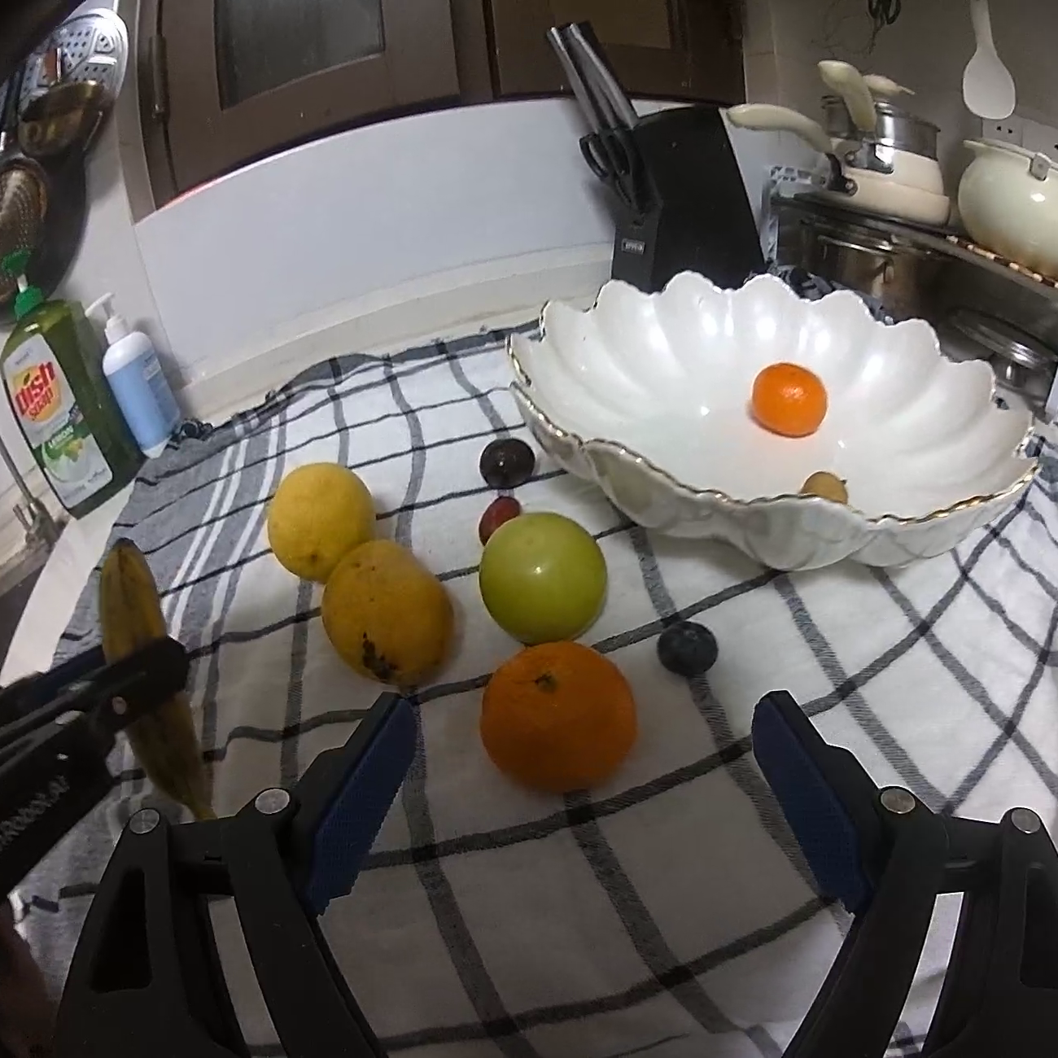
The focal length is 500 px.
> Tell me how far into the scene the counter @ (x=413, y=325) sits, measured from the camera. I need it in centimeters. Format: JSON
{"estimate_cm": 47.3}
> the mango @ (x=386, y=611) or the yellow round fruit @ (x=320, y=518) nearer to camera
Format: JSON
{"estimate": "mango"}
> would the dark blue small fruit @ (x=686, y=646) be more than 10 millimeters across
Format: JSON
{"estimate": true}
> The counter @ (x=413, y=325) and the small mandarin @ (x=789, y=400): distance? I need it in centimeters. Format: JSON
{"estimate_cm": 40.3}
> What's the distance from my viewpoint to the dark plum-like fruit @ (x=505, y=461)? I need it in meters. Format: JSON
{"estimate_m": 0.256}
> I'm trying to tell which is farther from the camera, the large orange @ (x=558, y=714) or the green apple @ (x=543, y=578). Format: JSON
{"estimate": "green apple"}
